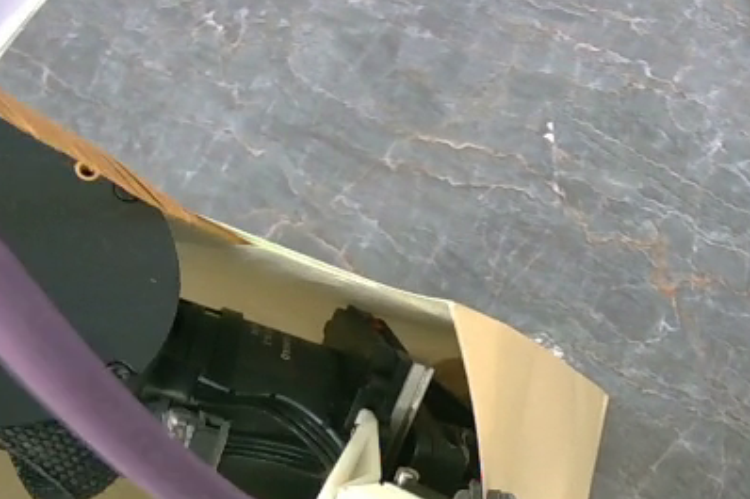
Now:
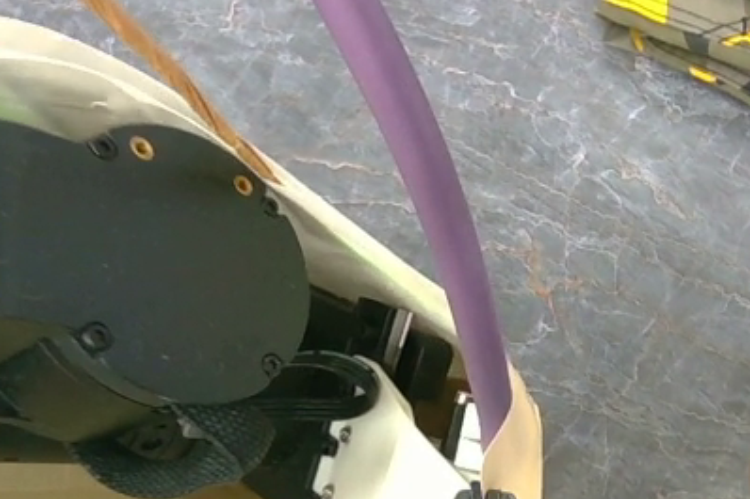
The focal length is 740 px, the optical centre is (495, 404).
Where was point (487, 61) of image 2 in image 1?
[622, 36]
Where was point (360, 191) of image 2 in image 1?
[482, 173]
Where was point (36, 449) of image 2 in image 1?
moved
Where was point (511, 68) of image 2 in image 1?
[648, 45]
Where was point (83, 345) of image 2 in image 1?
moved
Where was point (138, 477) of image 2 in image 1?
moved
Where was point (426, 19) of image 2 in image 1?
out of view
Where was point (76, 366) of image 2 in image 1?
moved
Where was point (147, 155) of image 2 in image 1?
moved
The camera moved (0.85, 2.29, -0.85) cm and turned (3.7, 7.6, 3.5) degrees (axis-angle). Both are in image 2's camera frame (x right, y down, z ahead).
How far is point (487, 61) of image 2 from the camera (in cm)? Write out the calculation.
In image 1: (622, 36)
Lens distortion: small
Without the rotation = (622, 36) rotated by (-3.7, -7.6, -3.5) degrees = (500, 94)
Shift in y = 94 - 61 = 33 px
Pixels from centre = 94 - 404 = -310 px
Depth = (focal length · move down - pixels from centre · move ahead) / shift = (740 · 2.29 - (-310) · (-0.85)) / 33 = (1694.6 - 263.5) / 33 = 1431.1 / 33 = 43.4 cm
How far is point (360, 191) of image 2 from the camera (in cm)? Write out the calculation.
In image 1: (482, 173)
Lens distortion: small
Without the rotation = (482, 173) rotated by (-3.7, -7.6, -3.5) degrees = (372, 226)
Shift in y = 226 - 191 = 35 px
Pixels from centre = 226 - 404 = -178 px
Depth = (focal length · move down - pixels from centre · move ahead) / shift = (740 · 2.29 - (-178) · (-0.85)) / 35 = (1694.6 - 151.3) / 35 = 1543.3 / 35 = 44.1 cm
